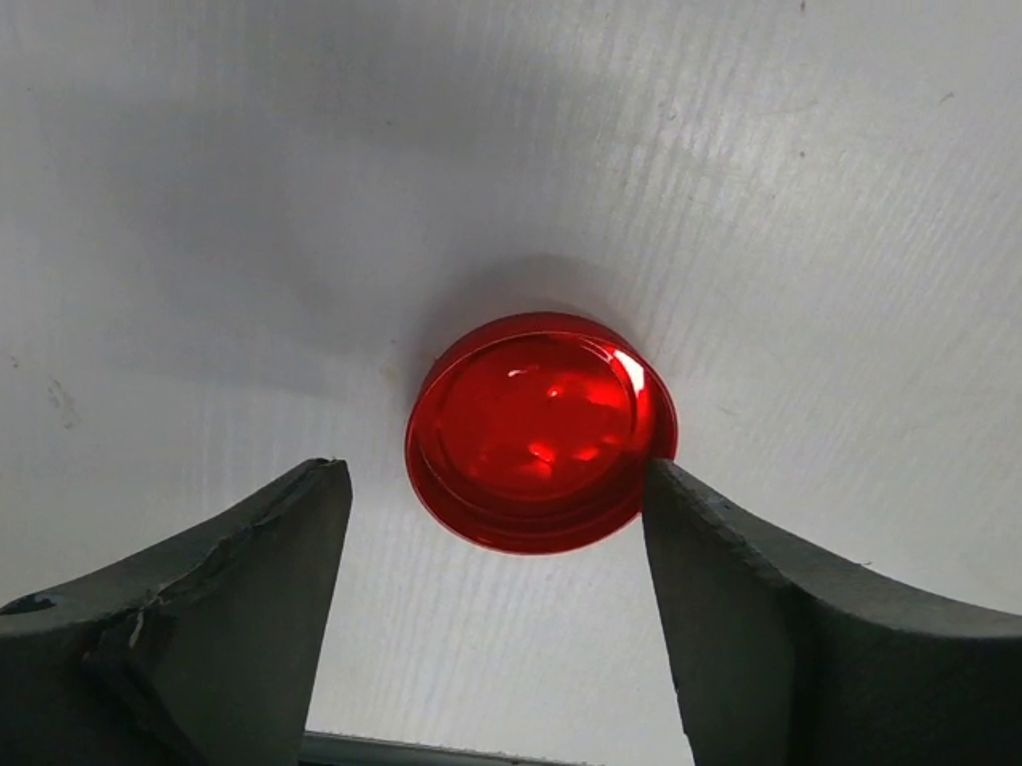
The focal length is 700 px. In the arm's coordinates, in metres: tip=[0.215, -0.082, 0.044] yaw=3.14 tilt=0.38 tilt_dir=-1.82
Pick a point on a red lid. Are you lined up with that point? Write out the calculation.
Red lid: pixel (542, 422)
Where the gripper would land: (483, 420)
Gap right in the picture: about 0.015 m
Gap up in the picture: about -0.001 m
Picture right, in the arm's axes = (cos(yaw), sin(yaw)) = (cos(3.14), sin(3.14)) = (-1.000, 0.002)
Picture up, in the arm's axes = (-sin(yaw), cos(yaw)) = (-0.002, -1.000)
Move = gap right * picture right + gap up * picture up = 0.015 * (-1.000, 0.002) + (-0.001) * (-0.002, -1.000) = (-0.015, 0.001) m
New position = tip + move = (0.215, -0.082) + (-0.015, 0.001) = (0.200, -0.081) m
Length of the move = sqrt((-0.015)^2 + 0.001^2) = 0.015 m
Lined up (within 0.02 m)? 0.015 < 0.02, so yes
